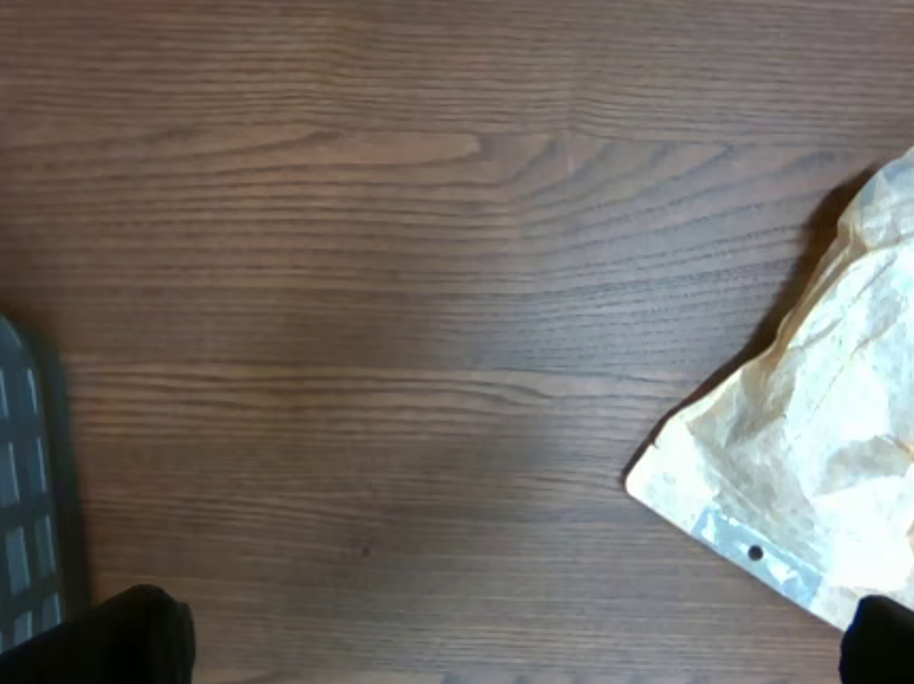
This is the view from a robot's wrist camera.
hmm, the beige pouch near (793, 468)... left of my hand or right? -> right
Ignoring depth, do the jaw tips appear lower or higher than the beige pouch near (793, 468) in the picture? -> lower
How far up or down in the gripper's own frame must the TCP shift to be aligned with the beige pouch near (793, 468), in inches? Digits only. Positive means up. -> -4.4
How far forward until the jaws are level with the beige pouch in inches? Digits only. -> 8.2
